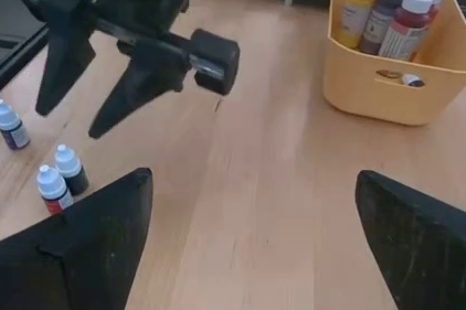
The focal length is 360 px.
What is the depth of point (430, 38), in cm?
42.7
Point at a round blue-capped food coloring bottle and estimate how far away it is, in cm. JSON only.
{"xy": [9, 123], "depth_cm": 29.4}
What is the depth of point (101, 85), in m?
0.39
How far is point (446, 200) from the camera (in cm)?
30.4
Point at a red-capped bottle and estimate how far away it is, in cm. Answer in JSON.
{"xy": [412, 20], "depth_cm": 37.6}
